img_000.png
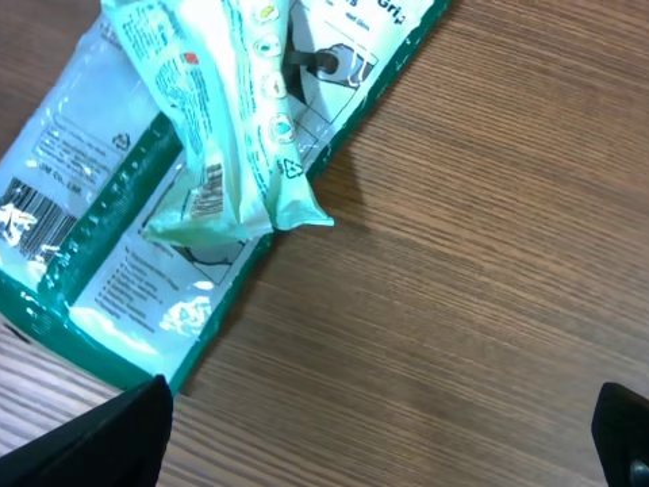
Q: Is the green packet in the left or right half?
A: left
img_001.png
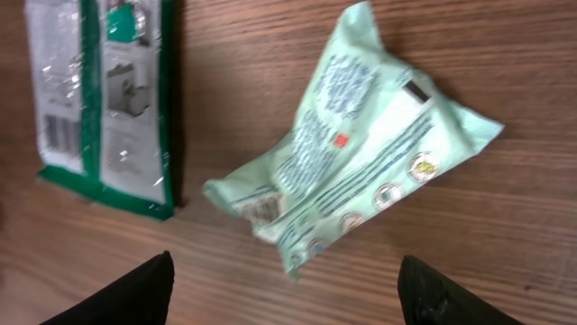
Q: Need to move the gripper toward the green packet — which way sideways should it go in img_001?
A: right
